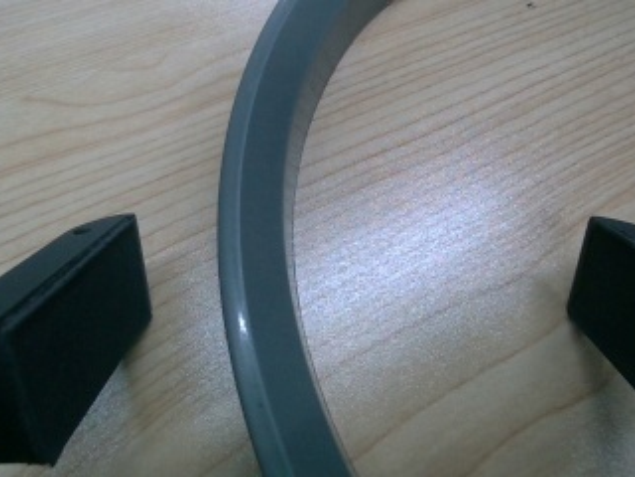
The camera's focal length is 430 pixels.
Pixel (175, 448) sits 9 cm from the camera.
distance from pixel (260, 390) to pixel (564, 58) is roughly 13 cm
Pixel (292, 458) and pixel (308, 346) sit about 3 cm from each other.
Comparing pixel (564, 58) with pixel (292, 458), the object at greater depth is pixel (564, 58).
The distance from the camera to pixel (129, 70) is 12 cm.
